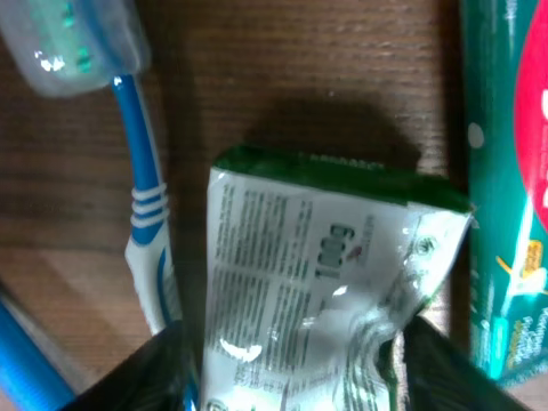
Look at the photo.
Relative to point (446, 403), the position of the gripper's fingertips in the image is higher.
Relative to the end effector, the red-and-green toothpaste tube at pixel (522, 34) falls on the right.
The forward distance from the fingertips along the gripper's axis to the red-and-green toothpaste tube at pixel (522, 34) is 0.3 inches.
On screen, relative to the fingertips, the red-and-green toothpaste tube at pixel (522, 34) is higher.
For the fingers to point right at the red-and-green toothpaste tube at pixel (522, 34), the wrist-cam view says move up.
